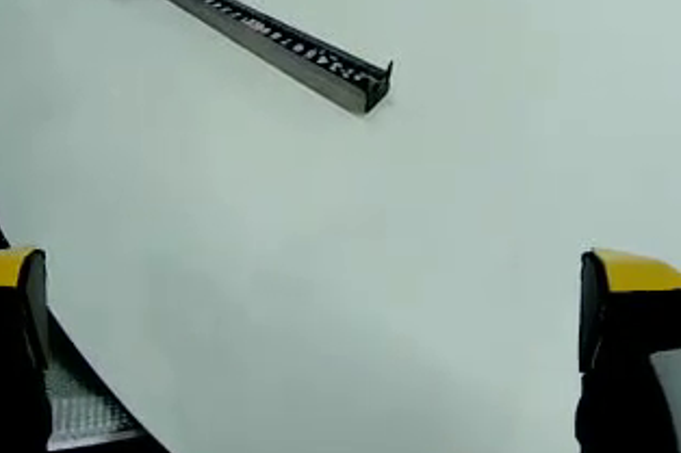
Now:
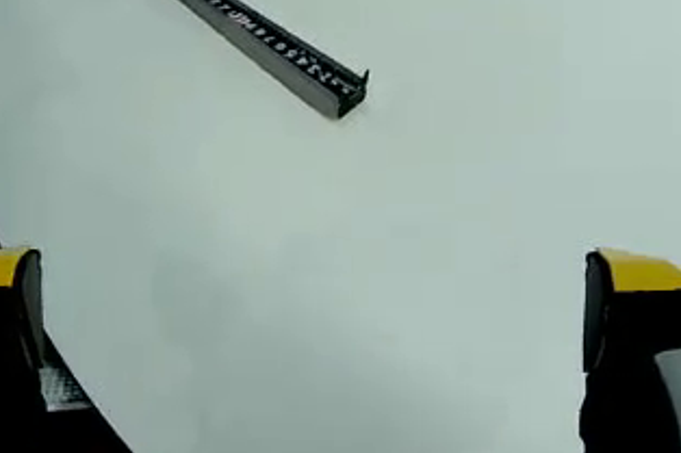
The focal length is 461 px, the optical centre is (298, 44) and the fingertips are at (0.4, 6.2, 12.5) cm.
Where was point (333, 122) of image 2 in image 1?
[359, 117]
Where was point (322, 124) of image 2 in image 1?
[348, 120]
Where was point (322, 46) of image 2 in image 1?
[339, 45]
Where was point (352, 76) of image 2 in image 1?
[376, 71]
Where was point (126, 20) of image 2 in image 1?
[131, 33]
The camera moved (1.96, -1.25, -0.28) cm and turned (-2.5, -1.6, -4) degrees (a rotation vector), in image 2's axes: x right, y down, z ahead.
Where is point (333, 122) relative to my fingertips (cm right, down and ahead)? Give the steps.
In image 1: (359, 117)
Lens distortion: small
Without the rotation = (359, 117) rotated by (2.5, 1.6, 4) degrees = (367, 101)
Parallax in x = 367 - 333 = 34 px
Pixels from centre = 367 - 298 = 69 px
Depth = (focal length * move right - pixels from centre * move ahead) / parallax = (461 * 1.96 - 69 * (-0.28)) / 34 = (903.56 - (-19.32)) / 34 = 922.88 / 34 = 27.1 cm
Right of the camera = (x - centre x) * depth / focal length = (333 - 298) * 27.1 / 461 = 2.1 cm
Down from the camera = (y - centre y) * depth / focal length = (122 - 44) * 27.1 / 461 = 4.6 cm
From the fingertips = (right, down, depth) - fingertips = (2.1, 4.6, 27.1) - (0.4, 6.2, 12.5) = (1.7, -1.6, 14.6) cm
Between the fingers? no
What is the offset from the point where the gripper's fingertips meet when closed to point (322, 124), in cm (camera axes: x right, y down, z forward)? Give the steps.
In image 1: (348, 120)
Lens distortion: small
Without the rotation = (348, 120) rotated by (2.5, 1.6, 4) degrees = (356, 103)
Parallax in x = 356 - 322 = 34 px
Pixels from centre = 356 - 298 = 58 px
Depth = (focal length * move right - pixels from centre * move ahead) / parallax = (461 * 1.96 - 58 * (-0.28)) / 34 = (903.56 - (-16.24)) / 34 = 919.8 / 34 = 27.1 cm
Right of the camera = (x - centre x) * depth / focal length = (322 - 298) * 27.1 / 461 = 1.4 cm
Down from the camera = (y - centre y) * depth / focal length = (124 - 44) * 27.1 / 461 = 4.7 cm
From the fingertips = (right, down, depth) - fingertips = (1.4, 4.7, 27.1) - (0.4, 6.2, 12.5) = (1.0, -1.5, 14.6) cm
Between the fingers? no
